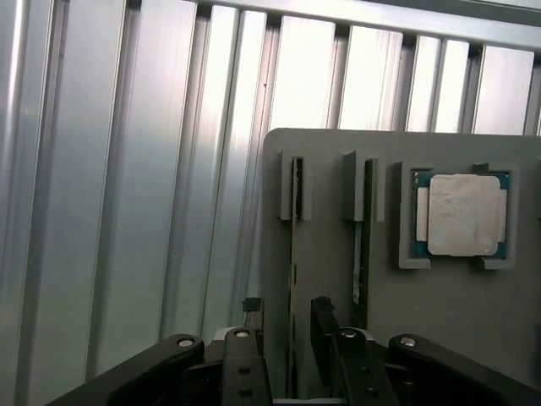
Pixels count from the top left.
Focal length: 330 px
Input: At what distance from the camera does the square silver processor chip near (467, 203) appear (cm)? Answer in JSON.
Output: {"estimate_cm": 17.5}
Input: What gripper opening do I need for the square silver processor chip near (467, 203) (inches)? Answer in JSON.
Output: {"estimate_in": 1.7}
